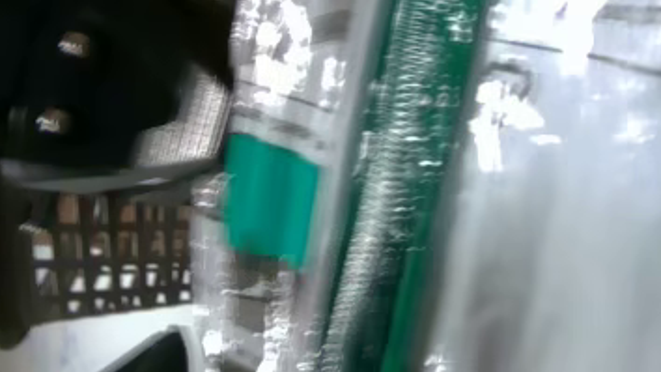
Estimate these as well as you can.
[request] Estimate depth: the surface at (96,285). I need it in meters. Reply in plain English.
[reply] The surface at (96,285) has a depth from the camera of 0.564 meters.
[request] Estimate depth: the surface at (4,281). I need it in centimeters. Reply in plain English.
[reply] In this image, the depth of the surface at (4,281) is roughly 53.7 centimeters.
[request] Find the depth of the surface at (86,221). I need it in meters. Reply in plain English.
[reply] The depth of the surface at (86,221) is 0.531 meters.
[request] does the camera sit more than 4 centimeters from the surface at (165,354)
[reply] Yes.
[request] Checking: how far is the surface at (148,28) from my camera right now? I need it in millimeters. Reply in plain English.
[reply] The surface at (148,28) lies at roughly 146 millimeters from the camera.
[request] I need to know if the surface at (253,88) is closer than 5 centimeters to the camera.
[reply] No.
